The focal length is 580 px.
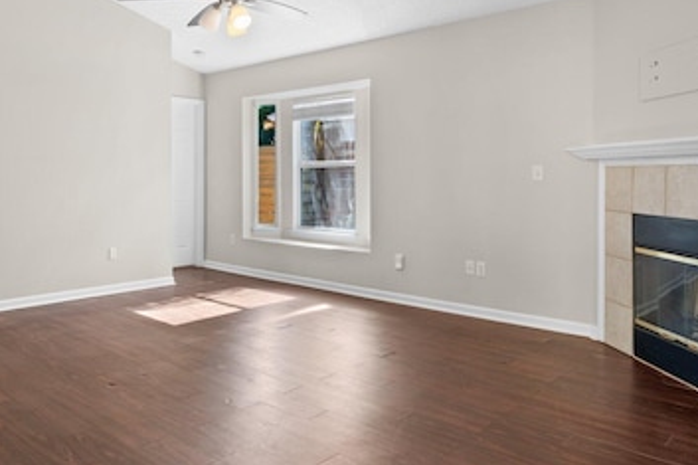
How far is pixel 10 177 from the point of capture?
4.64 meters

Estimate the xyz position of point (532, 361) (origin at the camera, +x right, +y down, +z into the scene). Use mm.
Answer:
(1105, 796, 4040)

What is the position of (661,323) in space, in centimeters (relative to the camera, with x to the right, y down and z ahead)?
(182, 53, 399)

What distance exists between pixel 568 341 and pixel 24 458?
3.65 metres

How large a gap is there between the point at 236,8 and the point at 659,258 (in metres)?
2.97

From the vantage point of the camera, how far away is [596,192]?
458 centimetres

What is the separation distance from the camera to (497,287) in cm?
508

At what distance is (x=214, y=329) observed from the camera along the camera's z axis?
4392mm

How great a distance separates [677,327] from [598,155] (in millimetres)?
1168

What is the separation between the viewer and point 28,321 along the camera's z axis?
4.36 meters

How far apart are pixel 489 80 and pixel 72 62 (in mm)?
3722

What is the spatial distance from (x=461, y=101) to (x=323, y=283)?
230 centimetres

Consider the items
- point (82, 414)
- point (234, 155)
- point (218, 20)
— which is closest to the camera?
point (82, 414)

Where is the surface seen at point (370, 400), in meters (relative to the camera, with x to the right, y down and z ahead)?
(0.08, 0.86, 3.17)

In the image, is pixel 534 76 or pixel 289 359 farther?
pixel 534 76

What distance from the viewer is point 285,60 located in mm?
6286

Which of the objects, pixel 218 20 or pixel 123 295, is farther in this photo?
pixel 123 295

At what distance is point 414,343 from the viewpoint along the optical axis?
4302mm

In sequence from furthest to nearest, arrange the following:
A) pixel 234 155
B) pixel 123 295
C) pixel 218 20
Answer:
pixel 234 155
pixel 123 295
pixel 218 20

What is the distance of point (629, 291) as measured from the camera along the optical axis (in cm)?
426

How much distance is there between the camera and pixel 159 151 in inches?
233

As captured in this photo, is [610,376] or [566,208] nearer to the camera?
[610,376]

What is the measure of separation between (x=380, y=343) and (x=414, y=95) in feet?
7.66
